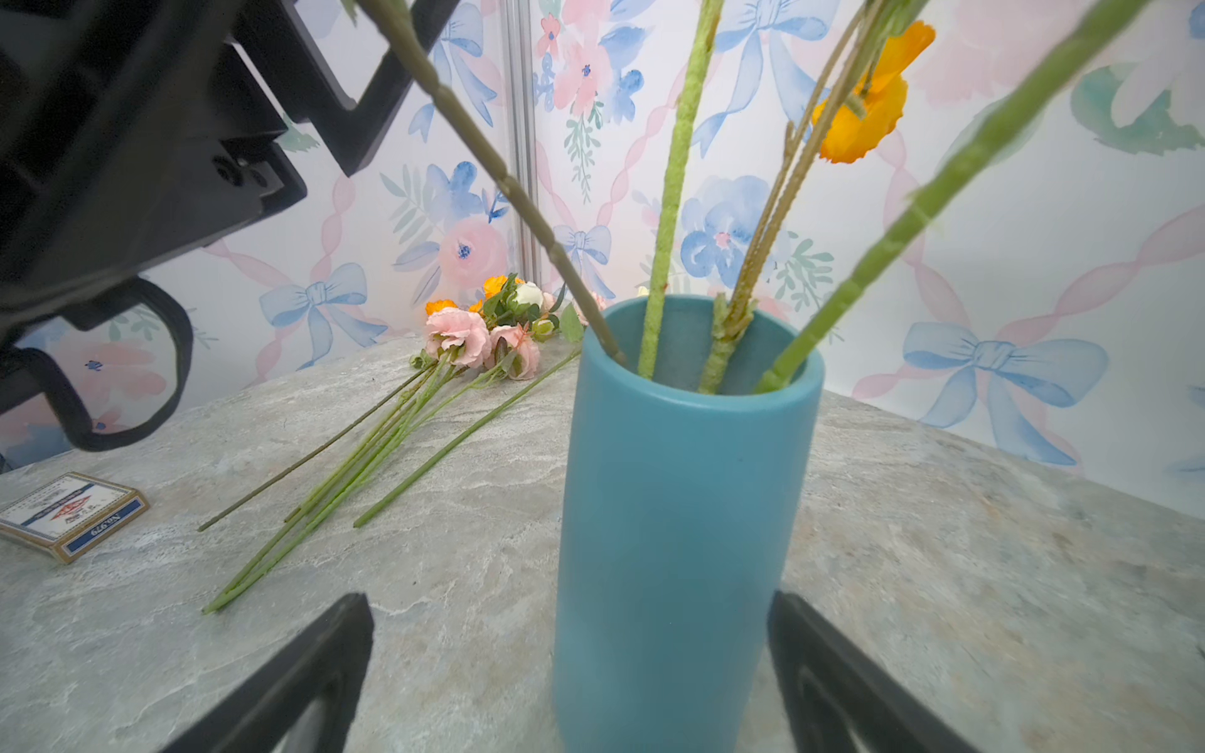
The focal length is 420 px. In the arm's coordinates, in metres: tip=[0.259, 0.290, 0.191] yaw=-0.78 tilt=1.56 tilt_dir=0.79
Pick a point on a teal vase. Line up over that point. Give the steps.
Teal vase: at (678, 521)
Going straight down, the gripper lands: below the image
Offset right in the image ≈ 0.032 m
Offset up in the image ≈ 0.027 m
Image right, in the arm's axes = (cos(yaw), sin(yaw)) = (cos(-0.78), sin(-0.78)) = (0.711, -0.703)
Image up, in the arm's axes = (-sin(yaw), cos(yaw)) = (0.703, 0.711)
Move = offset right × image right + offset up × image up = 0.032 × (0.711, -0.703) + 0.027 × (0.703, 0.711) = (0.042, -0.003) m
Goal = tip + move = (0.259, 0.290) + (0.042, -0.003) = (0.301, 0.287) m
Distance to move = √(0.042² + (-0.003)²) = 0.042 m
Lined up before moving (within 0.02 m)? 0.042 ≥ 0.02, so no
